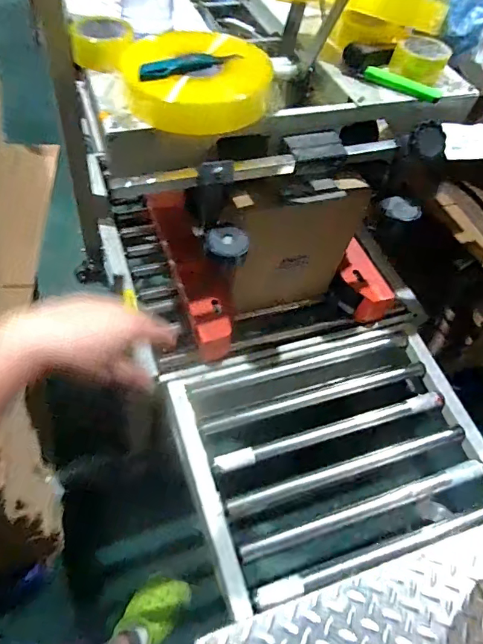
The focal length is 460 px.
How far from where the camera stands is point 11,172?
26.90 inches

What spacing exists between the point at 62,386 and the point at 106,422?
0.553 ft

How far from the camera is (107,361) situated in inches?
15.06

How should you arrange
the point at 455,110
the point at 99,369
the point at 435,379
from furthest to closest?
the point at 435,379 → the point at 455,110 → the point at 99,369

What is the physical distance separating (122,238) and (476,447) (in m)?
0.916

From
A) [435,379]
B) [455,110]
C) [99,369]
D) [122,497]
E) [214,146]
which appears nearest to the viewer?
[99,369]

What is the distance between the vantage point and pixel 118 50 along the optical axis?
66.9 cm

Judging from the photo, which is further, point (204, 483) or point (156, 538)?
point (156, 538)

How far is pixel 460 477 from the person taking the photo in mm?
957

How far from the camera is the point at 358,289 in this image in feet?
3.343

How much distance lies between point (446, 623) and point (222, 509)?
15.30 inches

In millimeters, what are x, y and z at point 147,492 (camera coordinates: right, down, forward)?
(-262, 466, 1287)

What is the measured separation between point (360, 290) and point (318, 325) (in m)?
0.122

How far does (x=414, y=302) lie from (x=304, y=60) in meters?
0.613

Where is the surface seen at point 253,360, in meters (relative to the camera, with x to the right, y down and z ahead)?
(0.022, 0.080, 1.006)

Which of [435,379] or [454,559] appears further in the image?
[435,379]

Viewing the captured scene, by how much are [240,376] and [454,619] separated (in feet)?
1.733

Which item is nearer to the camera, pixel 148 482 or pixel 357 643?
pixel 357 643

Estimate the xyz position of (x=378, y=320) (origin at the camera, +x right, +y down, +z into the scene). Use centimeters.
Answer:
(31.0, -0.7, 109.3)

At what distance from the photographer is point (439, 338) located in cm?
134.4

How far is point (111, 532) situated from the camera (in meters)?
1.236

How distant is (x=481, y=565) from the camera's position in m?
0.848

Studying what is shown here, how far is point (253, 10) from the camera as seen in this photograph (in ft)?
3.368
